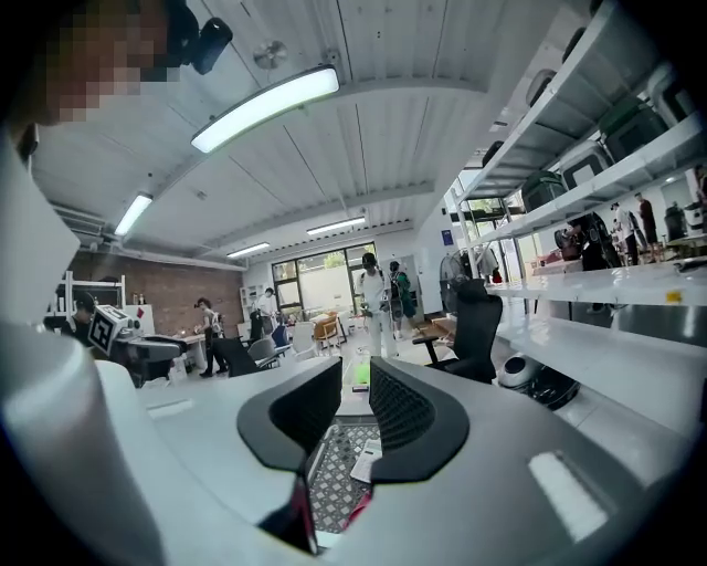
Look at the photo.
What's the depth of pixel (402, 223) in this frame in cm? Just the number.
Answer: 437
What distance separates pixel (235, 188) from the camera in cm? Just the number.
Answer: 190
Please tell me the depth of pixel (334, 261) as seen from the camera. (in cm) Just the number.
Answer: 435
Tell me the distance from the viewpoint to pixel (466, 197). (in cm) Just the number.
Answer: 121
